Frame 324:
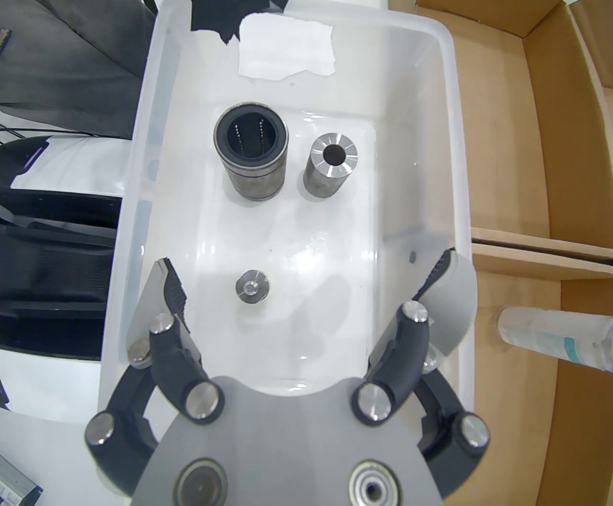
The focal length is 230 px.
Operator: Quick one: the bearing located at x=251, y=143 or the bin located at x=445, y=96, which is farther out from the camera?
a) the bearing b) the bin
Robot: a)
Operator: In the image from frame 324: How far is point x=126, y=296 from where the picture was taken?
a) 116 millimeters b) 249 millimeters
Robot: a)
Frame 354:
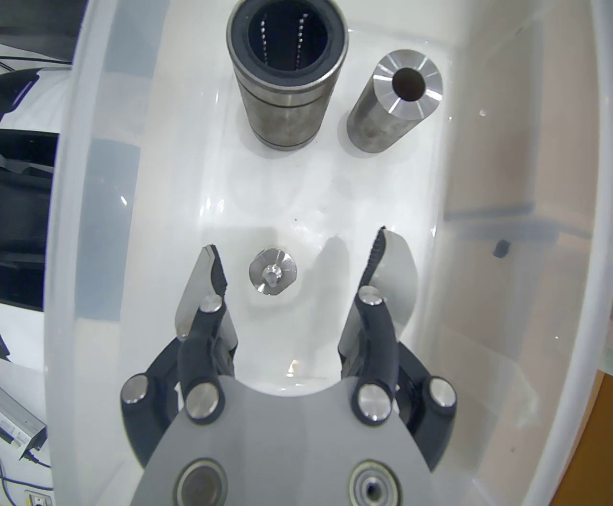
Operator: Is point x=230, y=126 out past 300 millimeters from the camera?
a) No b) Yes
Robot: a)
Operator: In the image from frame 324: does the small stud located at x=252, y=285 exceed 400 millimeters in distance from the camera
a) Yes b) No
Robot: b)
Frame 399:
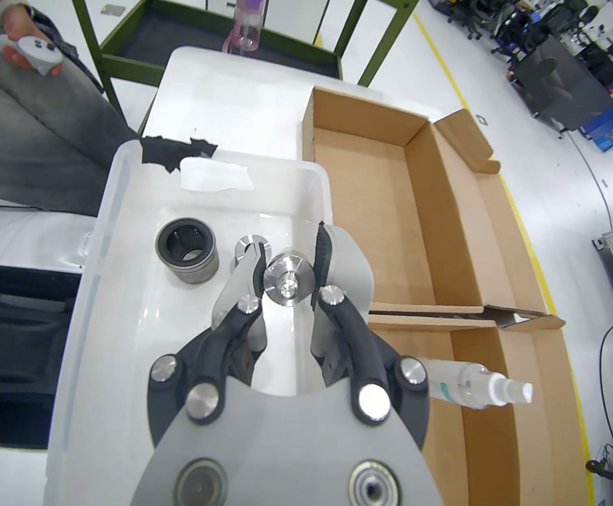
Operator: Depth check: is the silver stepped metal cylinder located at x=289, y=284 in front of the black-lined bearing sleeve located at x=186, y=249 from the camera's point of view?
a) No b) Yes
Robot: b)
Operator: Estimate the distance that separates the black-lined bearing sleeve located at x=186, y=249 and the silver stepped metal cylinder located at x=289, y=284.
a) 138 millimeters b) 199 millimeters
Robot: b)
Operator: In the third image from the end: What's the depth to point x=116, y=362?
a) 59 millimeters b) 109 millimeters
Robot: b)
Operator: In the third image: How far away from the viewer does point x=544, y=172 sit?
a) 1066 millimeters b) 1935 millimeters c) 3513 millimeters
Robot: b)
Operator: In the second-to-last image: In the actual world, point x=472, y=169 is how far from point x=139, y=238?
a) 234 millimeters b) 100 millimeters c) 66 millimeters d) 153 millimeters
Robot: a)
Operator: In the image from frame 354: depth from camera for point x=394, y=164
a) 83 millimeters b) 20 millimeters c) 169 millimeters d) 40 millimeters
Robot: c)
